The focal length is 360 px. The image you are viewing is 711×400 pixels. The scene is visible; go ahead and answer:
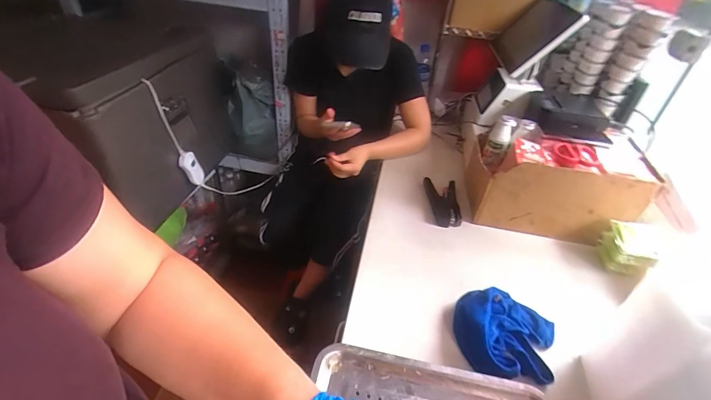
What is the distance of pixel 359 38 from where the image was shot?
0.971m

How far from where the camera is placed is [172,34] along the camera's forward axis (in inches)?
48.30

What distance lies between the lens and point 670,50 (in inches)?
30.46

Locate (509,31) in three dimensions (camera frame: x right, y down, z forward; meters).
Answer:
(0.460, -0.504, 1.078)

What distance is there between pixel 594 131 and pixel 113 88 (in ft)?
3.891

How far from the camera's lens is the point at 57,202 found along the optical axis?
215mm

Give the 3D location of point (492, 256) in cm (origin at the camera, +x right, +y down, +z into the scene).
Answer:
(30.2, 12.4, 79.5)

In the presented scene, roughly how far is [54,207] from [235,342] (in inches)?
5.89

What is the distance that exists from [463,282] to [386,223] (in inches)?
8.66

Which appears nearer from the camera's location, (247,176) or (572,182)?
(572,182)

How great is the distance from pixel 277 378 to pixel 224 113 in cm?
124.5

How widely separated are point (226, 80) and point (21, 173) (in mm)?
1161

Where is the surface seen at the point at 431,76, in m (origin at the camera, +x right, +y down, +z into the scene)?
(0.257, -0.417, 1.218)

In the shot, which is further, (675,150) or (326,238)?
(326,238)

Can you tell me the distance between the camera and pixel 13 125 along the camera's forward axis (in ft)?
0.626

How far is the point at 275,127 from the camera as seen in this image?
1.332 meters

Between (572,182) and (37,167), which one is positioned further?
(572,182)

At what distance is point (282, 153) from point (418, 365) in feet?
3.427

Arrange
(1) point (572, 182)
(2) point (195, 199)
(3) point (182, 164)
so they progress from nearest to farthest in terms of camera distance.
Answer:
(1) point (572, 182) → (3) point (182, 164) → (2) point (195, 199)

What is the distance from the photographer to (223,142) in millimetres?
1410

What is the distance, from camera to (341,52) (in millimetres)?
984

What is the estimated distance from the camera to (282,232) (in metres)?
1.329

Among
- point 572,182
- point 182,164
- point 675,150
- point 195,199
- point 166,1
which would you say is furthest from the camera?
point 195,199
